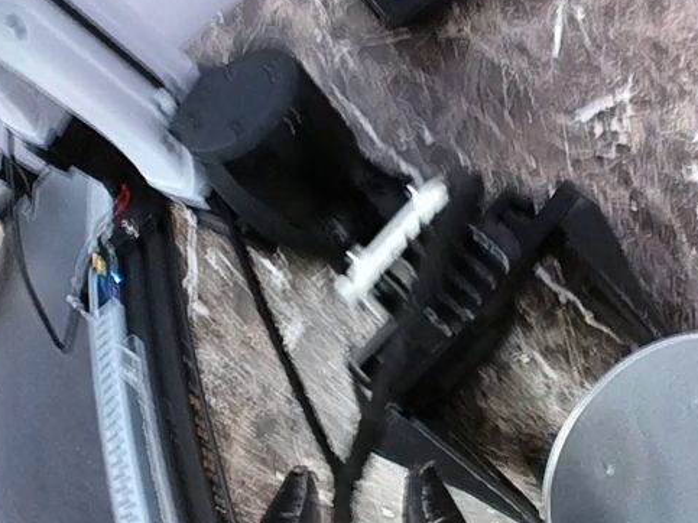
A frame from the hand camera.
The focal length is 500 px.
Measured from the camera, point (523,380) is 9.0 in away.
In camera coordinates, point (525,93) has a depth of 11.2 in.
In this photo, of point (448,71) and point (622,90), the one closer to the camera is point (622,90).
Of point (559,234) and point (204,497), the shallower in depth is point (559,234).
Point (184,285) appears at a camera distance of 15.0 in.
